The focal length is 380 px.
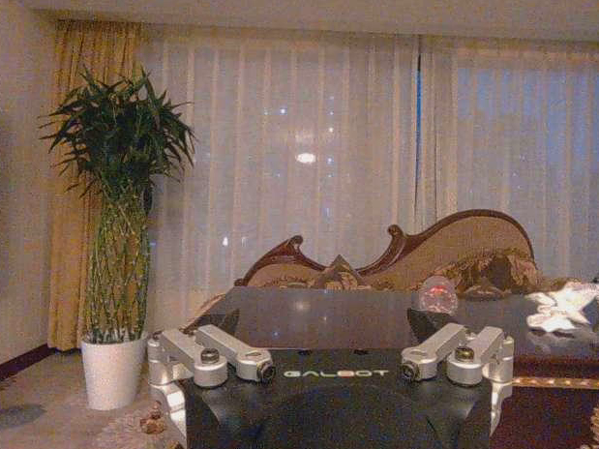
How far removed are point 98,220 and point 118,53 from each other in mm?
1177

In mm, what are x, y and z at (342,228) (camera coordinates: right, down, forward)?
(316, 32, 2841)

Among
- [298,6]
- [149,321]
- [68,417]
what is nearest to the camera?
[68,417]

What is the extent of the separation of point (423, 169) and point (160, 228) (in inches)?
78.96

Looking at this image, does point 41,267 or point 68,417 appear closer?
point 68,417

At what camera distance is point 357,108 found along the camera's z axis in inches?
111.51

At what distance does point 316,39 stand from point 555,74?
1846 millimetres

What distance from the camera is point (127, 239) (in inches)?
81.61

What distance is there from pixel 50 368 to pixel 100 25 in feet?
7.748

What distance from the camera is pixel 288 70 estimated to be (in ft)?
9.309

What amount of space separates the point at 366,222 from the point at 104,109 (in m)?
1.822

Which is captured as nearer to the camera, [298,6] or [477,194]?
[298,6]

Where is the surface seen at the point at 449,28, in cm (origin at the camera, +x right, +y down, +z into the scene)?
(101.6, -132.8, 256.8)

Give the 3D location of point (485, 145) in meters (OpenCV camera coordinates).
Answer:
(1.405, -0.597, 2.862)

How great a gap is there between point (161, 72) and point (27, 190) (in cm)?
122.2

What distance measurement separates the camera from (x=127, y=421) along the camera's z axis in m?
1.862

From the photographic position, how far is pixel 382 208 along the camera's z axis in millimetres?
2837

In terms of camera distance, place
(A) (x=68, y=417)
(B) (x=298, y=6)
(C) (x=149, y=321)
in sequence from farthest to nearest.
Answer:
1. (C) (x=149, y=321)
2. (B) (x=298, y=6)
3. (A) (x=68, y=417)

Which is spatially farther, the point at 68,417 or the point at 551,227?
the point at 551,227

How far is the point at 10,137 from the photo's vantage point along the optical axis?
2.326 m

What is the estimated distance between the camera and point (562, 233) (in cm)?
282.6

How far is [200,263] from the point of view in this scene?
2.830m

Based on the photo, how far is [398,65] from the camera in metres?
2.848
